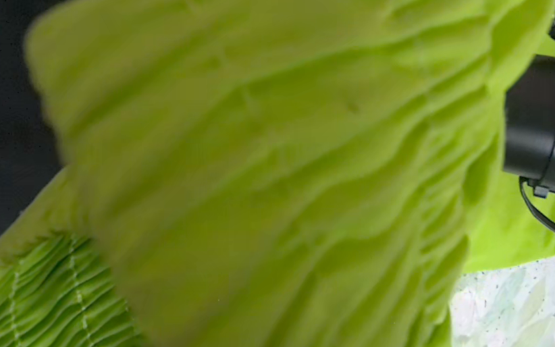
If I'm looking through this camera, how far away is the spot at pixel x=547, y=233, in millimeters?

376 millimeters

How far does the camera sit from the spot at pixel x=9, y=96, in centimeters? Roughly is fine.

23 centimeters

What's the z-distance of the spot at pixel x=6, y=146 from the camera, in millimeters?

237 millimeters

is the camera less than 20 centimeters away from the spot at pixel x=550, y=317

no

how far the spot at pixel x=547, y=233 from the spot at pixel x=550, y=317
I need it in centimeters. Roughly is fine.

9 centimeters

